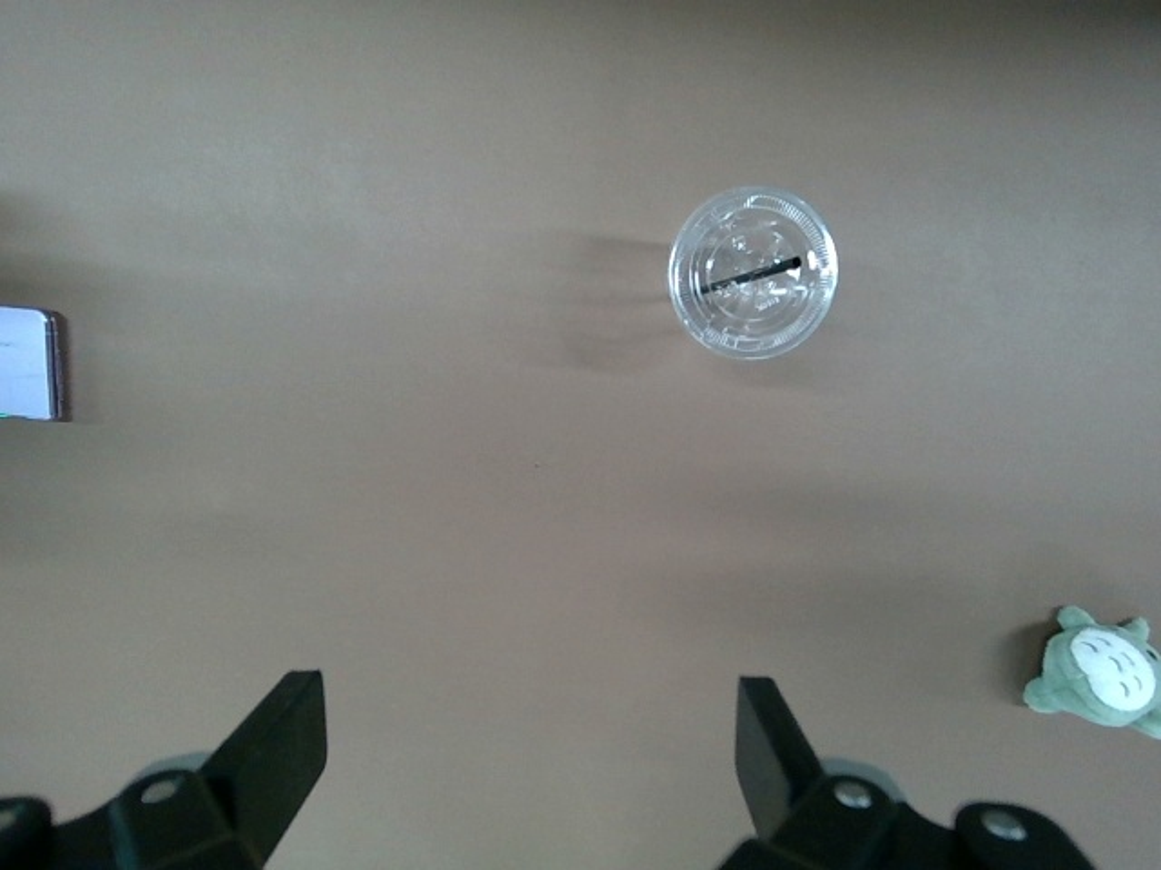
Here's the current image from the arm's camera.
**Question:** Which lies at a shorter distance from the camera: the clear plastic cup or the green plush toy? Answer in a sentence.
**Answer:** The nearer to the camera, of the clear plastic cup and the green plush toy, is the clear plastic cup.

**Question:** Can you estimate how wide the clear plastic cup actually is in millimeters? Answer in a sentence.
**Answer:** Side to side, the width of the clear plastic cup is about 97 millimeters.

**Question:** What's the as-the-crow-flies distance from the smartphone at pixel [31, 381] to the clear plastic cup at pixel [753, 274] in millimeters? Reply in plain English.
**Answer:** Straight-line distance, the smartphone at pixel [31, 381] to the clear plastic cup at pixel [753, 274]: 539 millimeters.

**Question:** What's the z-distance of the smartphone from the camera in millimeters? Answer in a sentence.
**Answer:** The smartphone has a depth from the camera of 533 millimeters.

